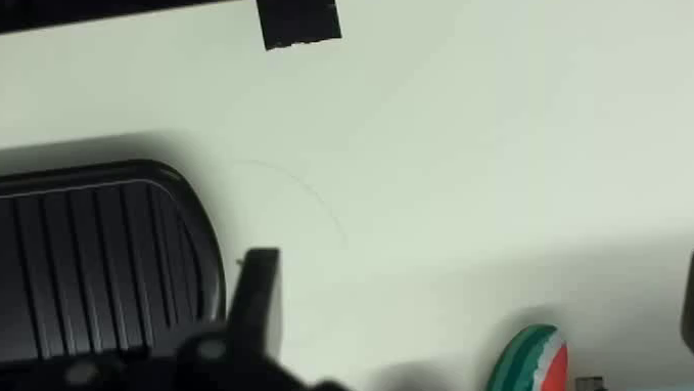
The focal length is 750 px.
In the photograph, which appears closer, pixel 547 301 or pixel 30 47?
pixel 30 47

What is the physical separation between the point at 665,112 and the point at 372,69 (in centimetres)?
19.5

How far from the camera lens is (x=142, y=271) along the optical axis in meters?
0.497

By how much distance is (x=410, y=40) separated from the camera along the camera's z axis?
19.02 inches

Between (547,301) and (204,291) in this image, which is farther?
(547,301)

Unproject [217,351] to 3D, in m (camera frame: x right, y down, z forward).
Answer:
(-0.020, 0.024, 0.115)

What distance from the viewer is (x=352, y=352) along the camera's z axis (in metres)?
0.512

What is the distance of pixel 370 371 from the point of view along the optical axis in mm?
515

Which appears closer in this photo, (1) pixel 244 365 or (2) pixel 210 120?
(1) pixel 244 365

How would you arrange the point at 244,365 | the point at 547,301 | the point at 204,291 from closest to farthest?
the point at 244,365
the point at 204,291
the point at 547,301

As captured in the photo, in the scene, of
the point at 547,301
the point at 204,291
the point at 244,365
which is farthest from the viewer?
the point at 547,301

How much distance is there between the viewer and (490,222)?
502 mm

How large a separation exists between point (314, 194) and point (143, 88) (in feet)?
0.428

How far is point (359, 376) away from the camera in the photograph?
515 mm

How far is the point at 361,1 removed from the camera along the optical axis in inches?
18.84

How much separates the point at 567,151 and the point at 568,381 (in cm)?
15.7

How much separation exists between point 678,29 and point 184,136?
1.077ft

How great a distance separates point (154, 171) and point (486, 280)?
9.02 inches

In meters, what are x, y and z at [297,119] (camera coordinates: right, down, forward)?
(-0.032, -0.050, 0.488)

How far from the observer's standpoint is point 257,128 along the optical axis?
1.603ft

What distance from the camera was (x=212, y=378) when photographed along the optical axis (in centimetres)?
10.8

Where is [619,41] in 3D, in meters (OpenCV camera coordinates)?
(0.177, -0.100, 0.487)

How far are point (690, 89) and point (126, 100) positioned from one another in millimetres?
369
